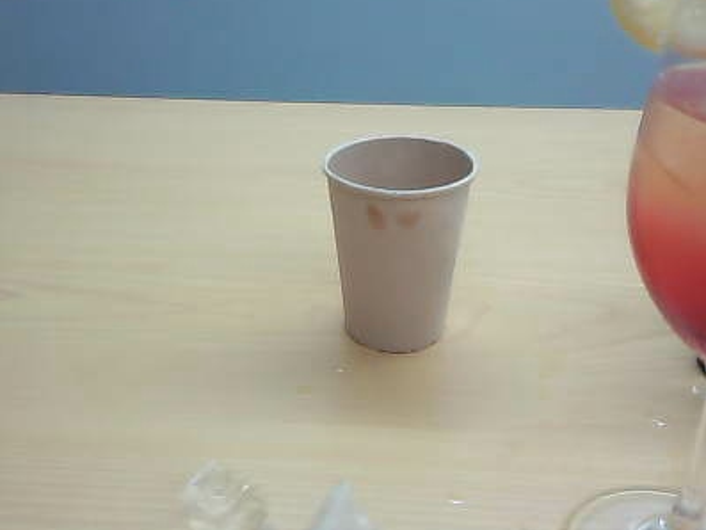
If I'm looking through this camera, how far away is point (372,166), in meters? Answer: I'd estimate 0.421 meters.
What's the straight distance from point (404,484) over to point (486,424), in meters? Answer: I'd say 0.054 meters.
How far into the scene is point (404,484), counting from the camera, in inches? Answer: It's about 12.9 inches away.
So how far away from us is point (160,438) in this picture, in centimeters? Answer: It's 35.3 centimeters away.
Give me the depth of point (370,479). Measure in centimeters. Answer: Close to 33.1 centimeters.
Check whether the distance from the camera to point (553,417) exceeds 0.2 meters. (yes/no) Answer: yes
